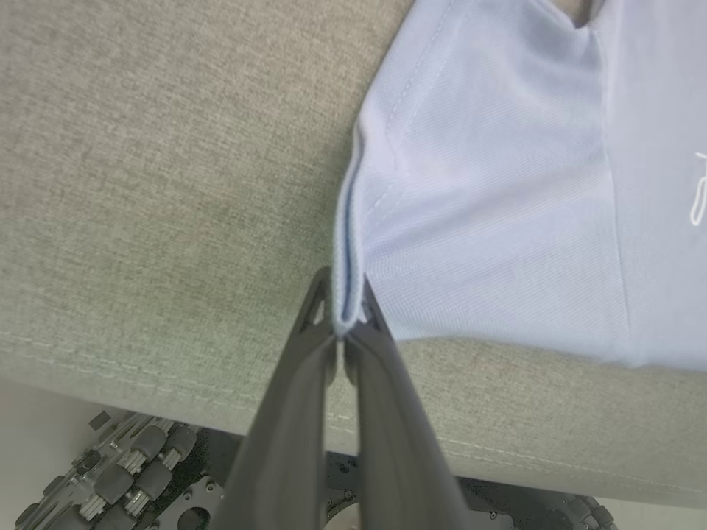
The camera sees the surface at column 601, row 100 at a depth of 14 centimeters.
In terms of distance to the camera, between the surface at column 283, row 311 and the surface at column 557, row 160 the larger belongs to the surface at column 557, row 160.
The distance from the camera to the surface at column 413, row 137 is 12 centimeters.
The depth gap between the surface at column 192, row 305 and the farther surface at column 703, row 202 is 6 centimeters.
The camera depth at the surface at column 605, row 271 is 16 centimeters.
